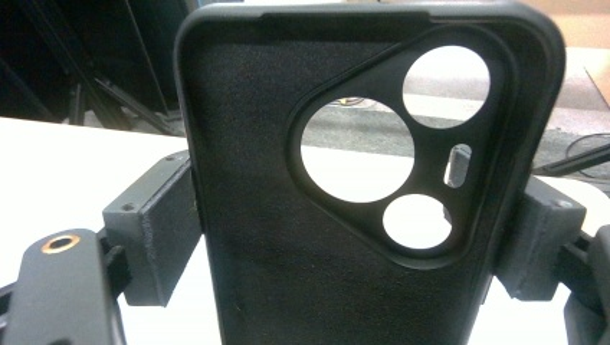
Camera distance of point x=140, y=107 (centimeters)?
approximately 136.2 cm
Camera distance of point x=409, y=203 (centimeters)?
approximately 28.0 cm
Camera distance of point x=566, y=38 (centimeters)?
approximately 105.3 cm
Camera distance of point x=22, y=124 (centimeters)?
approximately 44.2 cm
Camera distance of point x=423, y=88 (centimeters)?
approximately 158.2 cm
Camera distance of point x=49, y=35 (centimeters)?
approximately 109.1 cm
